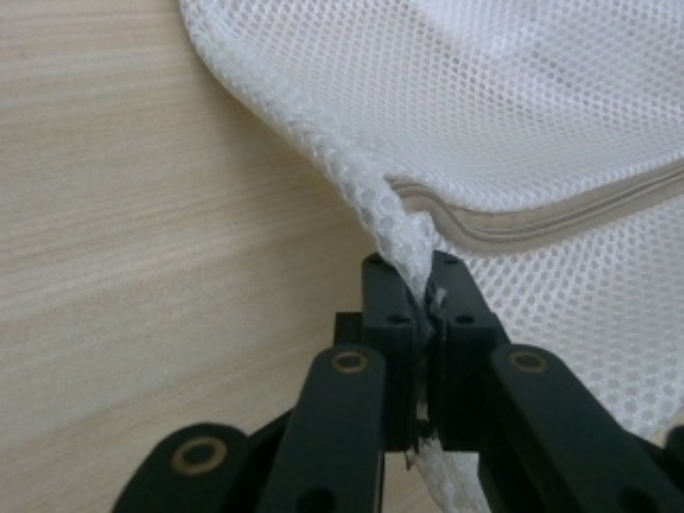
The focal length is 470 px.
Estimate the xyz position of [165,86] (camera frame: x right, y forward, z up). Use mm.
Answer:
(-56, 150, 54)

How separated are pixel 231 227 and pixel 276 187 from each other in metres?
0.021

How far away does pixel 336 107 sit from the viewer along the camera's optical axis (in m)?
0.164

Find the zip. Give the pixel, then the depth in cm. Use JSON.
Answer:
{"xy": [605, 208], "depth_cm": 17.7}

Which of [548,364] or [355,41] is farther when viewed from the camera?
[355,41]

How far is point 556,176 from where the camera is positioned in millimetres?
173

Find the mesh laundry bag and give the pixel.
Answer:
(584,97)

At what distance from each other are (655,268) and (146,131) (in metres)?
0.187

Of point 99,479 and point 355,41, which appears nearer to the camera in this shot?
point 99,479

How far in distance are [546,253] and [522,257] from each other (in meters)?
0.011

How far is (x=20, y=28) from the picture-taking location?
0.141 m

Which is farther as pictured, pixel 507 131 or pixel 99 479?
pixel 507 131

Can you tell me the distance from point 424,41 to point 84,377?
6.58 inches

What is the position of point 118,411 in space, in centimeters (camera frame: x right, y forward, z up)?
(-5.3, 11.5, -3.7)

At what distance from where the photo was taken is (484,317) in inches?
3.09

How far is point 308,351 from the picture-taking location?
0.136m

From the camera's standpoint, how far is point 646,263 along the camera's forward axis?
0.567 ft

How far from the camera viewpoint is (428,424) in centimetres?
8.4

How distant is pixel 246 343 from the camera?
5.13 inches
